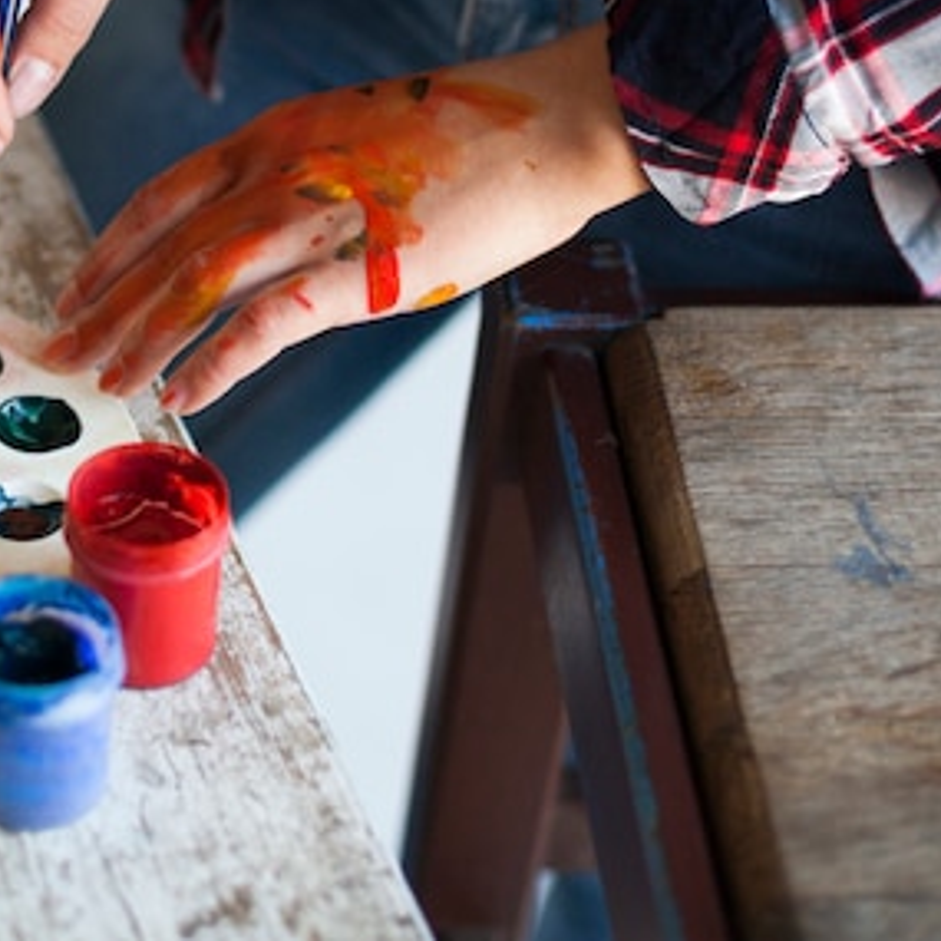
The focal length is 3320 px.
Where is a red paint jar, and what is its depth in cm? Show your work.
Pixel: (153, 553)
Opposite edges: (133, 444), (176, 681)
Span in the image = √((176 − 133)² + (681 − 444)²) = 241 px
Real span ≈ 6.5 cm
Depth = focal length × real span / span in the image = 3320 × 6.5 / 241 = 89.5 cm
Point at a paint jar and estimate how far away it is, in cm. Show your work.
Pixel: (34, 698)
Opposite edges: (31, 830), (37, 576)
Span in the image = √((37 − 31)² + (830 − 576)²) = 254 px
Real span ≈ 6.5 cm
Depth = focal length × real span / span in the image = 3320 × 6.5 / 254 = 85.0 cm
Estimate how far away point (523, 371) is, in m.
1.013
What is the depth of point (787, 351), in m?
0.991
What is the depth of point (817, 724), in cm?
87.1
